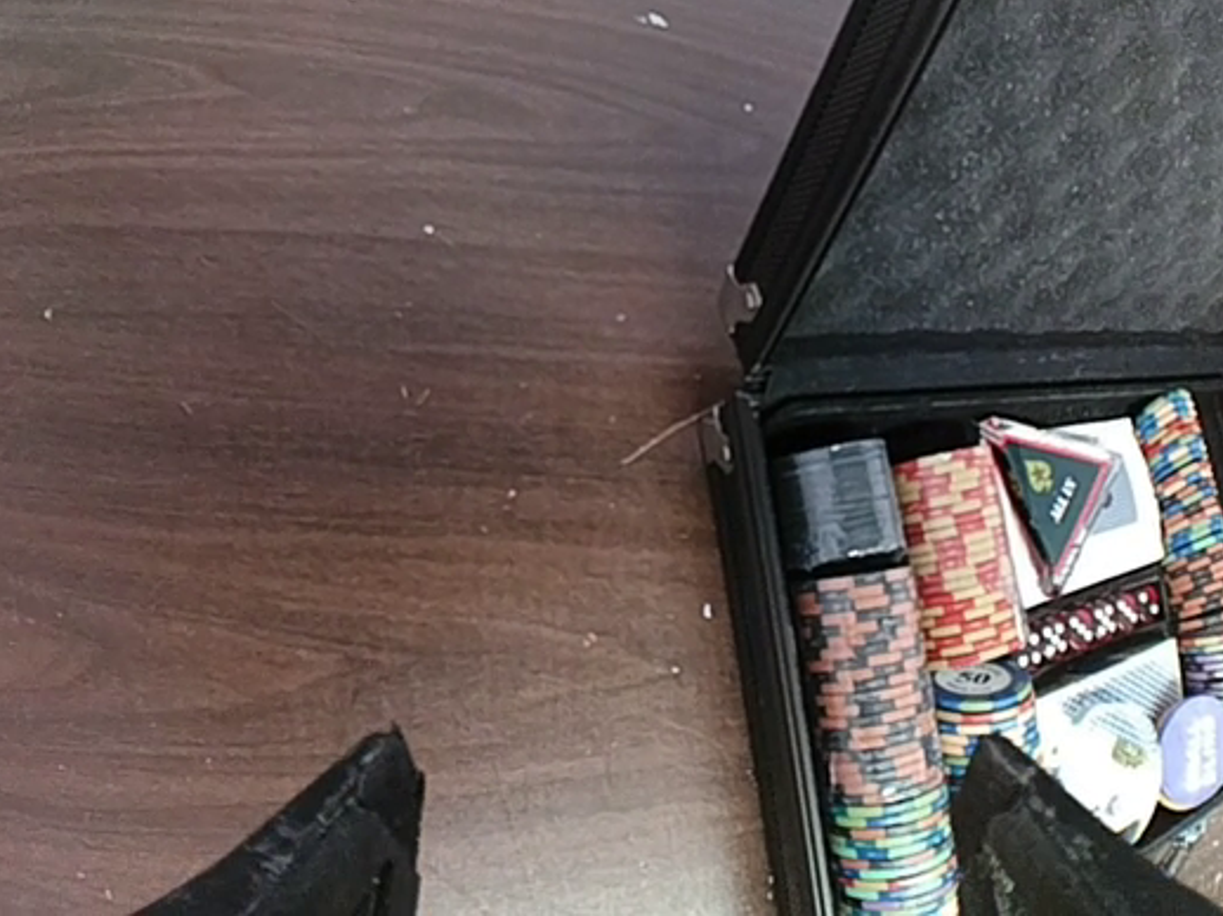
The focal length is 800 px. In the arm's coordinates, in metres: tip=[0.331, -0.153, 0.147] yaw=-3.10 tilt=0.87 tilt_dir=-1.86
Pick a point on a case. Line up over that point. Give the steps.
Case: at (1113, 95)
Going straight down, the gripper lands at: (513, 720)
Gap right in the picture ≈ 0.131 m
Gap up in the picture ≈ 0.164 m
Picture right, in the arm's axes = (cos(yaw), sin(yaw)) = (cos(-3.10), sin(-3.10)) = (-0.999, -0.042)
Picture up, in the arm's axes = (-sin(yaw), cos(yaw)) = (0.042, -0.999)
Move = gap right * picture right + gap up * picture up = 0.131 * (-0.999, -0.042) + 0.164 * (0.042, -0.999) = (-0.124, -0.169) m
Target = tip + move = (0.331, -0.153) + (-0.124, -0.169) = (0.207, -0.322) m
Length of the move = sqrt((-0.124)^2 + (-0.169)^2) = 0.210 m
Lined up to begin with (within 0.02 m)? 0.210 >= 0.02, so no
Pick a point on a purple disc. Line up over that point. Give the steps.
Purple disc: at (1195, 733)
Going straight down, the gripper lands at: (513, 720)
Gap right in the picture ≈ 0.261 m
Gap up in the picture ≈ -0.024 m
Picture right, in the arm's axes = (cos(yaw), sin(yaw)) = (cos(-3.10), sin(-3.10)) = (-0.999, -0.042)
Picture up, in the arm's axes = (-sin(yaw), cos(yaw)) = (0.042, -0.999)
Move = gap right * picture right + gap up * picture up = 0.261 * (-0.999, -0.042) + (-0.024) * (0.042, -0.999) = (-0.262, 0.013) m
Target = tip + move = (0.331, -0.153) + (-0.262, 0.013) = (0.069, -0.140) m
Length of the move = sqrt((-0.262)^2 + 0.013^2) = 0.262 m
Lined up to begin with (within 0.02 m)? 0.262 >= 0.02, so no
